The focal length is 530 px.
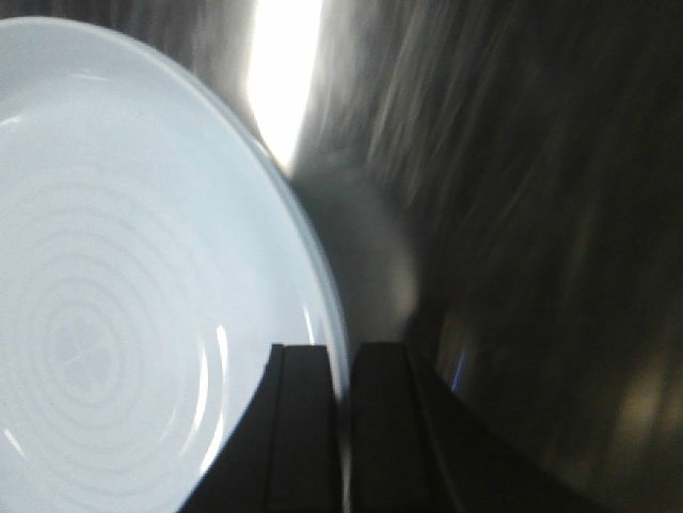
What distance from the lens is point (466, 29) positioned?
0.146 meters

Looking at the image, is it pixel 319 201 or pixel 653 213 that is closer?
pixel 653 213

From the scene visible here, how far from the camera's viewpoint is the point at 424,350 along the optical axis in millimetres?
161

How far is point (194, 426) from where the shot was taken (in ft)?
0.498

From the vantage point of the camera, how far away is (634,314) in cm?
13.4

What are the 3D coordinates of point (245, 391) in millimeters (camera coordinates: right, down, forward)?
(-26, 42, 145)

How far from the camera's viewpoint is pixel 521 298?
0.143m

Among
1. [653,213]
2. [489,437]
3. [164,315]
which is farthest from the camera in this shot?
[164,315]

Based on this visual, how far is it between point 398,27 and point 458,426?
0.114 metres

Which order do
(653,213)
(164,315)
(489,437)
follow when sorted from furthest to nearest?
1. (164,315)
2. (653,213)
3. (489,437)

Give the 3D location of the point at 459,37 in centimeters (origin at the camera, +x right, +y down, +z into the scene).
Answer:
(3.3, -5.6, 14.7)

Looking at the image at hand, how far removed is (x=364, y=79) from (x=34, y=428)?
15.0 cm

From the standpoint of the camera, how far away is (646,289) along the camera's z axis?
13.3 centimetres

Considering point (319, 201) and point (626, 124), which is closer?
point (626, 124)

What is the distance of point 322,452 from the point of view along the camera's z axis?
0.080 meters

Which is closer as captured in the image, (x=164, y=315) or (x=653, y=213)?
(x=653, y=213)

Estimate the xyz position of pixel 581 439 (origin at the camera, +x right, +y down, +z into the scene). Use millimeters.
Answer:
(63, 52, 139)

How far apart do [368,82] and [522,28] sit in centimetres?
4.4

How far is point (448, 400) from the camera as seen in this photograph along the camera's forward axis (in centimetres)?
8.9

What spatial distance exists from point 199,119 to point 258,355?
0.213ft

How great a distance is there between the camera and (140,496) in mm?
158

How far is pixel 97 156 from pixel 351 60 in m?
0.079

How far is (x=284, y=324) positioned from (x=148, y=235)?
0.048m
